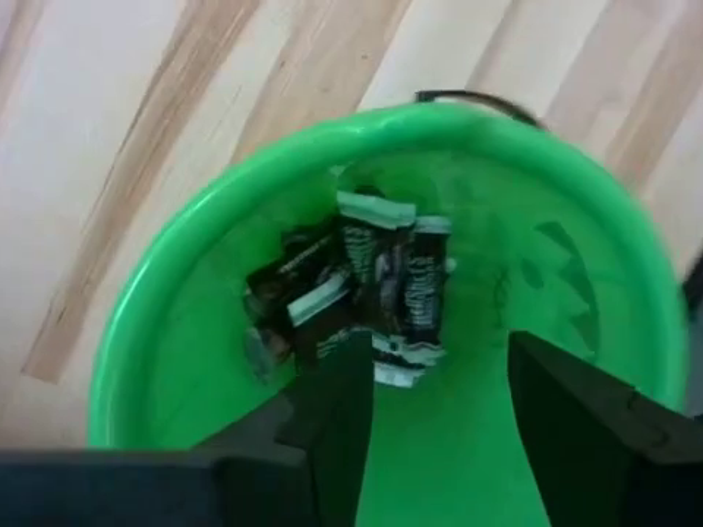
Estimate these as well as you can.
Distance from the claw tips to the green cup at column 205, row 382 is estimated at 8 cm.
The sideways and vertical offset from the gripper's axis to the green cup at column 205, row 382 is 7 cm left and 3 cm down.
